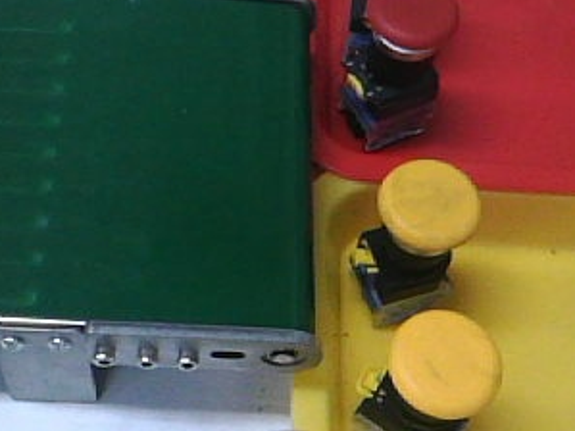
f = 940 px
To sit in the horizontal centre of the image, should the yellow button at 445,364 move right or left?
left
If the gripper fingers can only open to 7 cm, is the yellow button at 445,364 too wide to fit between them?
no
